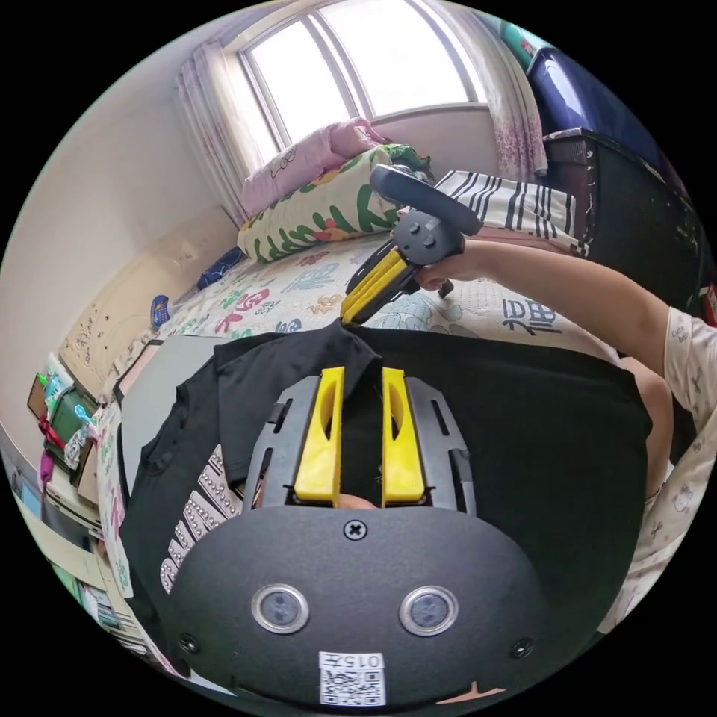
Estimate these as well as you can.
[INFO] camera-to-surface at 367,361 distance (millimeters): 237
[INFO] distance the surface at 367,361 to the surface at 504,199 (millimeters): 502
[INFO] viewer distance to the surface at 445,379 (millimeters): 232
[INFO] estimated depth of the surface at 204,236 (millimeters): 1483
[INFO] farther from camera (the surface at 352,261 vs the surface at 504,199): surface at 352,261
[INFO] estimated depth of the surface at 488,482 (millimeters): 147
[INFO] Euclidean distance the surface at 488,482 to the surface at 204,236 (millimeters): 2525
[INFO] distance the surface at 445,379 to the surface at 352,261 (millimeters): 489
